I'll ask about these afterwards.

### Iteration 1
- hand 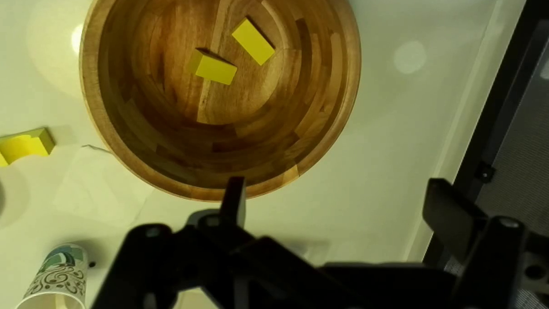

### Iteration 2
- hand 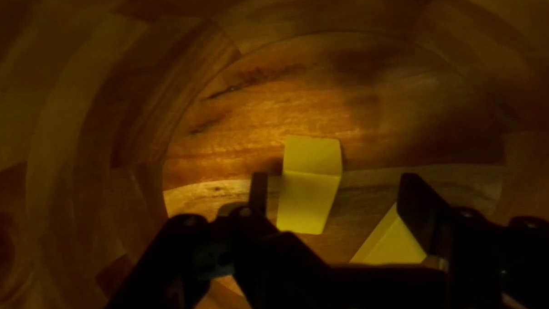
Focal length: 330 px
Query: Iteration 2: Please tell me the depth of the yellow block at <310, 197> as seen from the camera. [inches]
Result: 7.0 inches
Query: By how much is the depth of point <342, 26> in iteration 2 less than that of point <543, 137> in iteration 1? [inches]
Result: 17.6 inches
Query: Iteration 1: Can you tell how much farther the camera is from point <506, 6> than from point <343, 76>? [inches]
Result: 6.5 inches
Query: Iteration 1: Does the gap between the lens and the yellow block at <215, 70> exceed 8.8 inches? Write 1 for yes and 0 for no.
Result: 1
